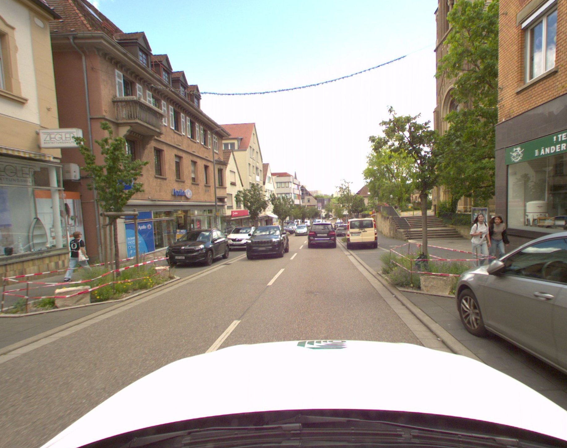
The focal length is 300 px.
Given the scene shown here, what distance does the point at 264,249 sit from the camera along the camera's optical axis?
14.9 metres

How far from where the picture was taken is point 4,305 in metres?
7.32

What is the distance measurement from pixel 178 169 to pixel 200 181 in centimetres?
337

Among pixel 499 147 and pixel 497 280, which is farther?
pixel 499 147

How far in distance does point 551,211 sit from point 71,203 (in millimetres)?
18390

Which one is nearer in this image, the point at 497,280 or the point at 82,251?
the point at 497,280

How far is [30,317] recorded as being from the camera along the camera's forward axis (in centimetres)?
626

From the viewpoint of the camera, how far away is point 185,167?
21.7 m

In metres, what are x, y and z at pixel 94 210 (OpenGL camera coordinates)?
(-8.15, 0.58, -14.25)

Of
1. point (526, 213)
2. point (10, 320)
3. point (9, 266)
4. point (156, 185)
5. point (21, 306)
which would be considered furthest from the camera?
point (156, 185)

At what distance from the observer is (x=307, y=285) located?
7.70m

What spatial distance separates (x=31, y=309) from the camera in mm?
6734

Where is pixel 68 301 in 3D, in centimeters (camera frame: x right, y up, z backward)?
(-452, -163, -702)

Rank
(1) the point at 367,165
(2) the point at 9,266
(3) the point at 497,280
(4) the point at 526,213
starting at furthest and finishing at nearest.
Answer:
(1) the point at 367,165 → (2) the point at 9,266 → (4) the point at 526,213 → (3) the point at 497,280

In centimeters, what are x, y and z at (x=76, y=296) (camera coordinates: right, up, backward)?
(-443, -155, -709)

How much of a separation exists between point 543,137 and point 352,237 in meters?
10.9

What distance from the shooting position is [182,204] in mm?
20653

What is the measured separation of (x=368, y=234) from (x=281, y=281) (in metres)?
10.5

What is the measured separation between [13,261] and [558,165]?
16113 millimetres

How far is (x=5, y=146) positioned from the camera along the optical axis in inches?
392

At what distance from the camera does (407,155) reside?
25.2 feet

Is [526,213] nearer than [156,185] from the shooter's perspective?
Yes

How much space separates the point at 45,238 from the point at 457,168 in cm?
2080
